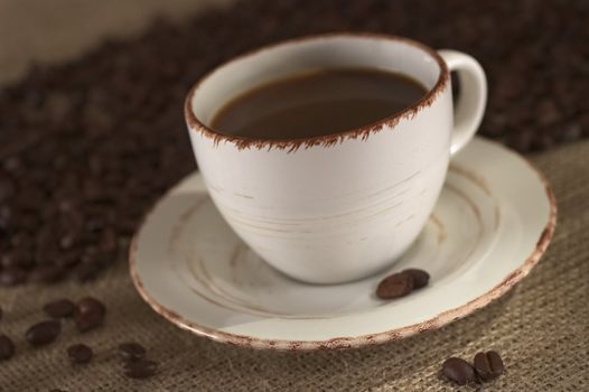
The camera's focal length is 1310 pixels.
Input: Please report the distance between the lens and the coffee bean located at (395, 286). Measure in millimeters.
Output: 426 mm
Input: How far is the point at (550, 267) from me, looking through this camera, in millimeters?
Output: 454 mm
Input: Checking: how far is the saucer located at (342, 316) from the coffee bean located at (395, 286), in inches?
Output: 1.0 in
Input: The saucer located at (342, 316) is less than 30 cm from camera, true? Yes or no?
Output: no
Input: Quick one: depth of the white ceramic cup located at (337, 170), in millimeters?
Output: 408 mm
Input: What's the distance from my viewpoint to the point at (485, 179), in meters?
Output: 0.475 m
